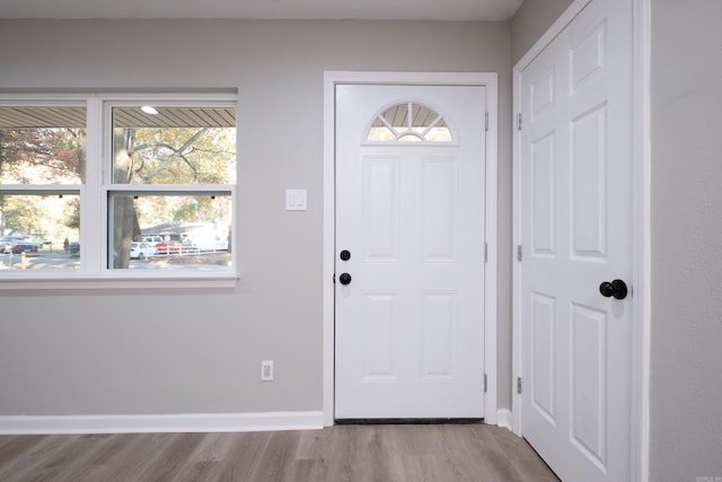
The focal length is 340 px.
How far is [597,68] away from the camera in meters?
1.34

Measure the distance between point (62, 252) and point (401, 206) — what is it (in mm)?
2130

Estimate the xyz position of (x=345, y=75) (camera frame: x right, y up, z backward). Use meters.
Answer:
(-0.09, 1.00, -2.05)

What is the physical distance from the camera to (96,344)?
2037mm

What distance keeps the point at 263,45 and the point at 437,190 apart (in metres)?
1.36

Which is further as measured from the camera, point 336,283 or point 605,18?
point 336,283

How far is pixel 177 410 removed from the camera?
2039 millimetres

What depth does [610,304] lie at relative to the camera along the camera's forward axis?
1.27m

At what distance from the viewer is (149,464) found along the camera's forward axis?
5.63 ft

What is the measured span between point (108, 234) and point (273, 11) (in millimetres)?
1680

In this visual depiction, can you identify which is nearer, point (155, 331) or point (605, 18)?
point (605, 18)

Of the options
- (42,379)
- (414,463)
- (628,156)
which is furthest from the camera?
(42,379)

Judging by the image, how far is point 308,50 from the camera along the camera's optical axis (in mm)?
2059

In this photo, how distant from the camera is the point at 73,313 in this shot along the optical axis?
204 cm

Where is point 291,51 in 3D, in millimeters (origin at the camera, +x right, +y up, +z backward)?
(-419, 1144, -2059)

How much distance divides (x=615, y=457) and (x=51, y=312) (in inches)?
115

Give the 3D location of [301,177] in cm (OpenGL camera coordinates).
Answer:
(-36, 38, -207)

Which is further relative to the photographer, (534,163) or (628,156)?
(534,163)

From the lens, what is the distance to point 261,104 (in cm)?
206

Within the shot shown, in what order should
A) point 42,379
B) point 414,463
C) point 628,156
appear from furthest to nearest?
point 42,379 → point 414,463 → point 628,156

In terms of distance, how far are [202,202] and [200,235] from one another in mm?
207

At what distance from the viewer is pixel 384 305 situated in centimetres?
207

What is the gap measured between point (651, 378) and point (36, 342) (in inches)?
119
